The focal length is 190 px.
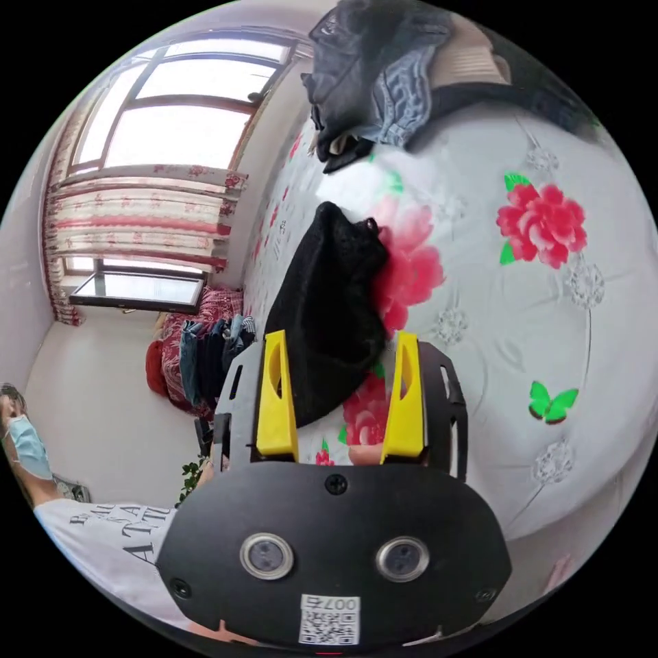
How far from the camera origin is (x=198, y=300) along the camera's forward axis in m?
1.583

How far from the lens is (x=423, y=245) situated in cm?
17.7

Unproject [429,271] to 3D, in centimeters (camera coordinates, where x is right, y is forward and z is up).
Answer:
(10.0, 17.2, 6.6)

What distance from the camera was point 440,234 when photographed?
6.27 inches

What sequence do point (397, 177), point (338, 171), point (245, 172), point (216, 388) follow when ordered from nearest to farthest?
point (397, 177) < point (338, 171) < point (216, 388) < point (245, 172)

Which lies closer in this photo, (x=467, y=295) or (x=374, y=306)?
(x=467, y=295)

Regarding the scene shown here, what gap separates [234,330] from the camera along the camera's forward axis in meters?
0.830

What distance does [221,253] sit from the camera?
1.585 m

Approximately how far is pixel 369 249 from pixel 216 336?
76.5cm

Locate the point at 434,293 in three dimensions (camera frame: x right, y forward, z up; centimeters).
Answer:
(10.0, 16.7, 4.2)

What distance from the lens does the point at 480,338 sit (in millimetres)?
126

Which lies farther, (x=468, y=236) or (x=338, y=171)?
(x=338, y=171)

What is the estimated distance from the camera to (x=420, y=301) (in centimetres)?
18.1

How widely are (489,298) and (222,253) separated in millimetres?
2028

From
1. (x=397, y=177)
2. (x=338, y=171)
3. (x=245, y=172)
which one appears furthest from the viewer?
(x=245, y=172)

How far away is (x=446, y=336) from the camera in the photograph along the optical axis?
15.4cm

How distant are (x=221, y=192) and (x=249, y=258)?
671 mm

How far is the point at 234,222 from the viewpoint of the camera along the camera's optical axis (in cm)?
144.9

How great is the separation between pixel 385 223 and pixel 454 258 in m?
0.120

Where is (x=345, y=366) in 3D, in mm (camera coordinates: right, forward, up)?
(18, 227, -35)

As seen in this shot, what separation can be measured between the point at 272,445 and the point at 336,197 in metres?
0.446

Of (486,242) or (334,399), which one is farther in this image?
(334,399)

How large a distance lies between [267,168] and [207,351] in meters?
1.616
